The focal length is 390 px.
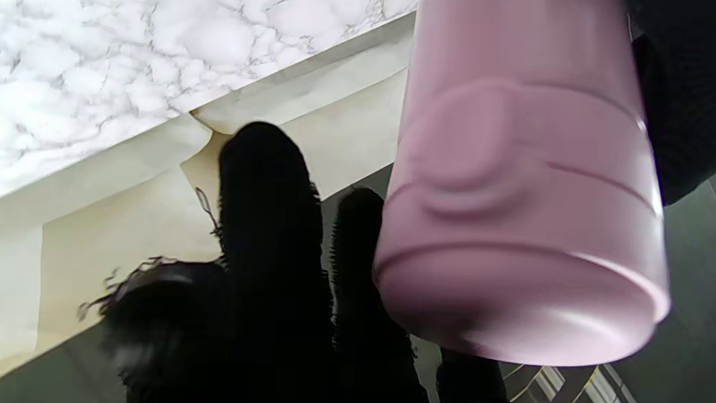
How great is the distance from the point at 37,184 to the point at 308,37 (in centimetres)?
37.8

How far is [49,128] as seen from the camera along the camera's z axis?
34.9 cm

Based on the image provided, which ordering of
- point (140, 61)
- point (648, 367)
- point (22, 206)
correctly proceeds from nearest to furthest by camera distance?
point (140, 61)
point (22, 206)
point (648, 367)

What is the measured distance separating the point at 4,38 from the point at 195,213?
0.362 meters

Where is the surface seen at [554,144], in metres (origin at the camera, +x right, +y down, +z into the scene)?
(0.042, -0.012, 0.080)

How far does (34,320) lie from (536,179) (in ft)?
2.016

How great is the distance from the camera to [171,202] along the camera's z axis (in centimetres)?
57.4

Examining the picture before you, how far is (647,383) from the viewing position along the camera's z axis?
28.92 inches

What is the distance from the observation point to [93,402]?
0.488m

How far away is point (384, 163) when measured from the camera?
0.712 metres

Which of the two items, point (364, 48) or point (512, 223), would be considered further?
point (364, 48)

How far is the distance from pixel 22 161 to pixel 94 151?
0.067 metres

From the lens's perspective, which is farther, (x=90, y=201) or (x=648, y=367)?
(x=648, y=367)

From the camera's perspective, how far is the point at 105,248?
532 millimetres

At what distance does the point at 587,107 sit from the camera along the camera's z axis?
8.3 cm

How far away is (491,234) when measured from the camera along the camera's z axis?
3.08 inches

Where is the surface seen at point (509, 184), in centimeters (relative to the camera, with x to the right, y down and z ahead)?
(3.2, -0.3, 8.0)
